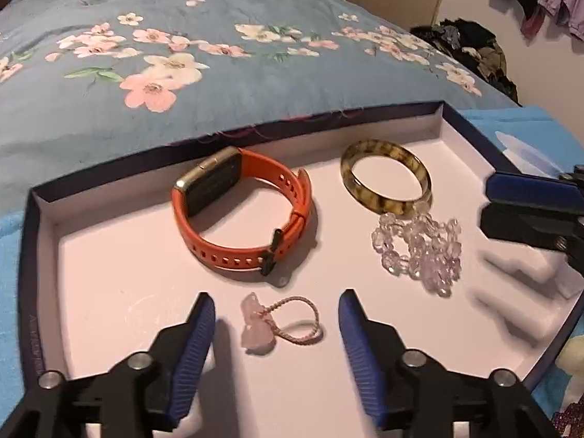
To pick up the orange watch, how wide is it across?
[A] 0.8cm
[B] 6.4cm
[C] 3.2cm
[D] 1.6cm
B
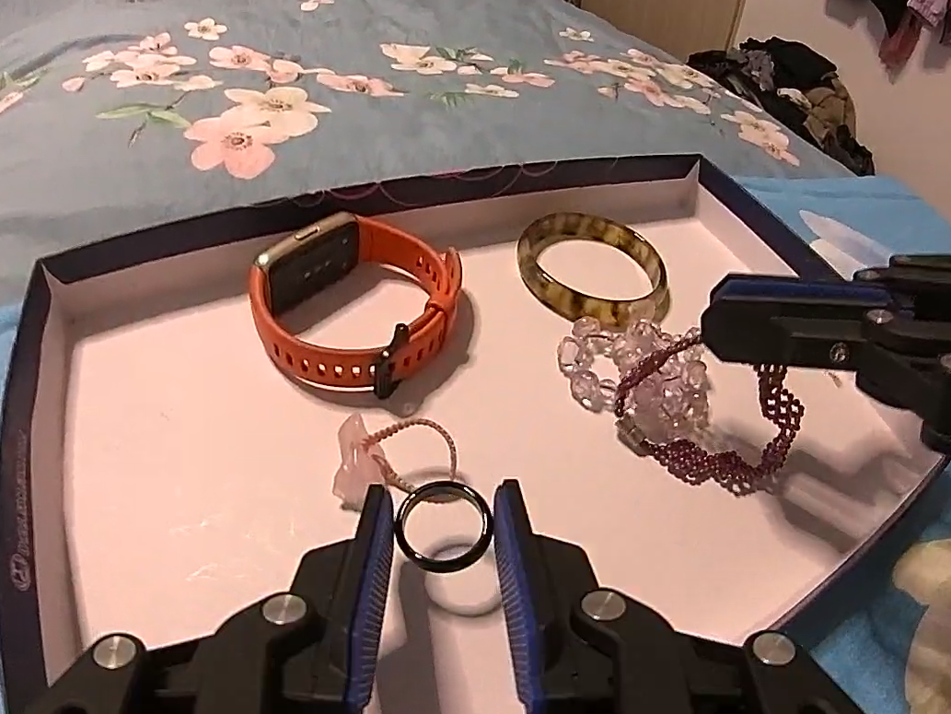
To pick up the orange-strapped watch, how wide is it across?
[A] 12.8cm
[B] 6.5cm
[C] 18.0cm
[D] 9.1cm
B
